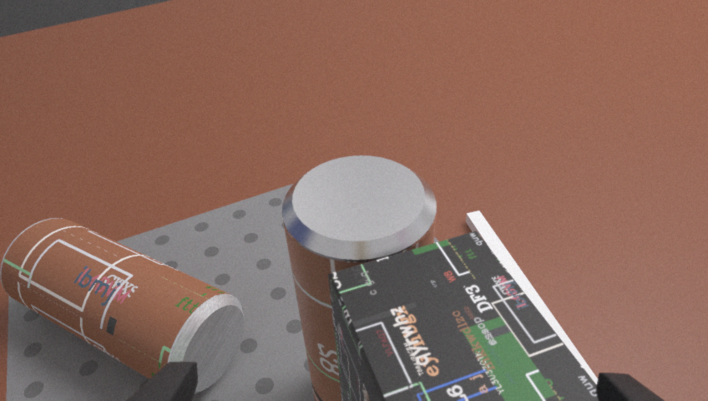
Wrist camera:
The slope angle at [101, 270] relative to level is 5°.
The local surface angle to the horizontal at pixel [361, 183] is 0°.
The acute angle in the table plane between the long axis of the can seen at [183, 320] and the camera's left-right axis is 29°.
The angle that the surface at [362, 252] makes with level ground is 45°.
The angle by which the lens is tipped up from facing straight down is 50°.
